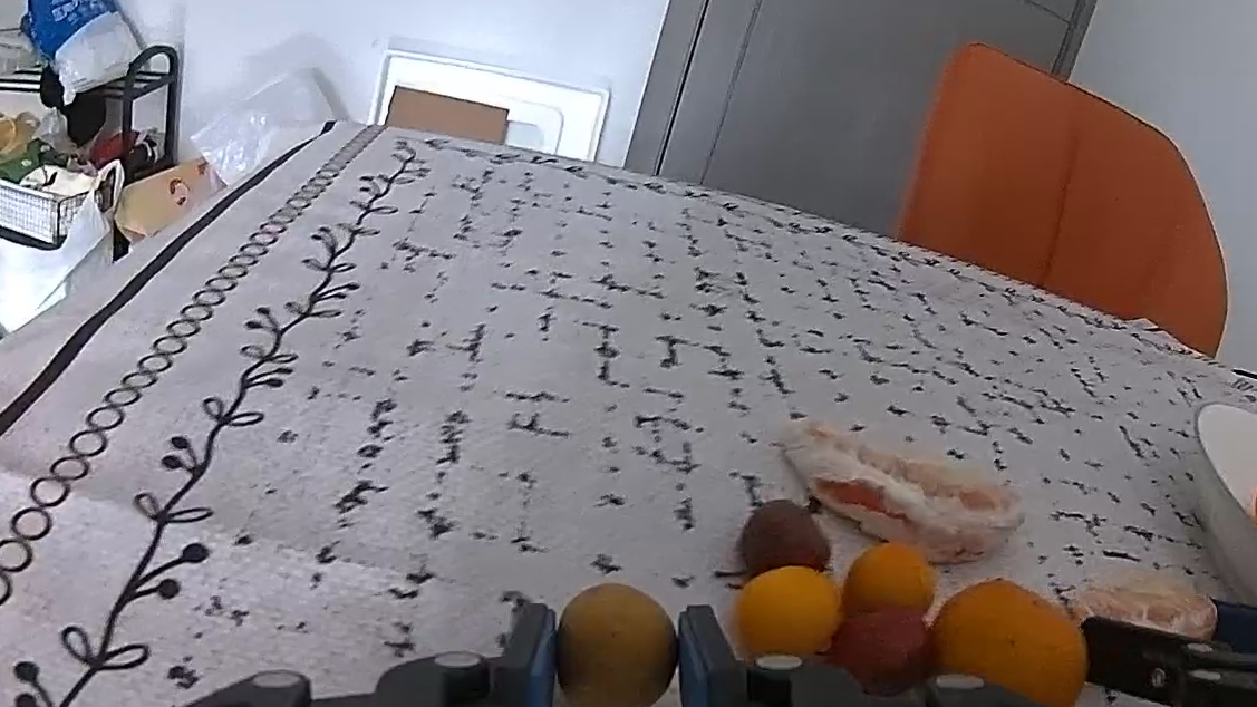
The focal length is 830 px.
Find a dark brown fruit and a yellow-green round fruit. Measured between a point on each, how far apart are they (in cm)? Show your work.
Dark brown fruit: at (781, 532), depth ≈ 20.6 cm
Yellow-green round fruit: at (614, 648), depth ≈ 13.7 cm
Difference across the image ≈ 4.3 cm
Depth difference = 20.6 - 13.7 = 6.9 cm
Distance = sqrt(difference across the image^2 + depth difference^2) = sqrt(4.3^2 + 6.9^2) = 8.1 cm
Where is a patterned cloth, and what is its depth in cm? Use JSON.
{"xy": [421, 386], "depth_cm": 24.1}
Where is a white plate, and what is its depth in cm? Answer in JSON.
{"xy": [1245, 446], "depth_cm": 32.9}
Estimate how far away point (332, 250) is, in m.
0.305
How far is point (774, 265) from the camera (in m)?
0.407
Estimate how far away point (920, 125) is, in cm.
159.2
